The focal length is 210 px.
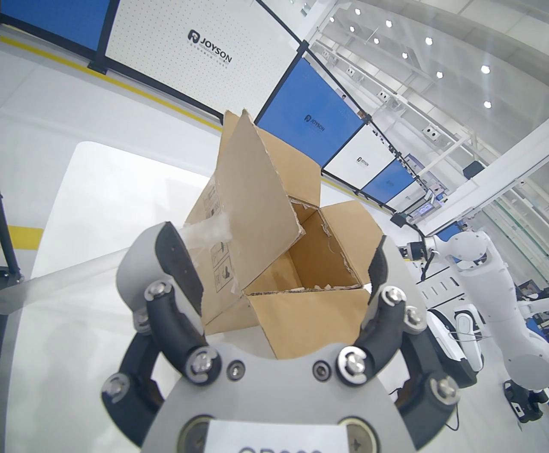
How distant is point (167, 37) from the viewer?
5.234ft

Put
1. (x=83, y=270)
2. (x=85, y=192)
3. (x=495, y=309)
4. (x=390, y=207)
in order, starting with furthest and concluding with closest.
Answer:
(x=390, y=207)
(x=495, y=309)
(x=85, y=192)
(x=83, y=270)

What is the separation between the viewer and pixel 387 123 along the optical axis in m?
5.410

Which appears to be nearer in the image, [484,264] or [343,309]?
[343,309]

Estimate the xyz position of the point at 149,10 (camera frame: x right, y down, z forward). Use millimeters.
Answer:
(-1006, -1664, 1428)

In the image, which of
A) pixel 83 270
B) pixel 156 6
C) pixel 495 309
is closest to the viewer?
pixel 83 270

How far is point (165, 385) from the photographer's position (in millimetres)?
256

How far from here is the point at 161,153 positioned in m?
1.471

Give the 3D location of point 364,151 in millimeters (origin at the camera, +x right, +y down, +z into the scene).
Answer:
(1402, -1246, 3377)

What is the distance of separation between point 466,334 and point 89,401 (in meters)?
2.537

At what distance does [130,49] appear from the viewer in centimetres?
157.0

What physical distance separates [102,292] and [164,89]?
7.499 feet

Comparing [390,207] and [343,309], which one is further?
[390,207]

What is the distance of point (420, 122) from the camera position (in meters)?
5.141

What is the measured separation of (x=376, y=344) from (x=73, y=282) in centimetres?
37.9

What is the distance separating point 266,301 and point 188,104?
8.093 feet

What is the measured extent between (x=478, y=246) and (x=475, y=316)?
193.7 centimetres

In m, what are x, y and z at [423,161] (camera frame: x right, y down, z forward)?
(3.748, -1.687, 5.211)

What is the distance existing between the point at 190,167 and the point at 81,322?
1535mm

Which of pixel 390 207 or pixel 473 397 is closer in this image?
pixel 473 397

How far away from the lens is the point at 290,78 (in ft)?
7.047

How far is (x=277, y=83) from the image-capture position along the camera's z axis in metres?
2.153

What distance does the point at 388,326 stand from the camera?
7.3 cm
